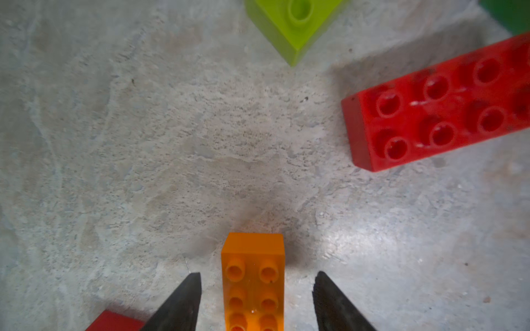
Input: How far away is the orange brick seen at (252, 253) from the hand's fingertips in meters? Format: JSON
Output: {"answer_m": 0.017}
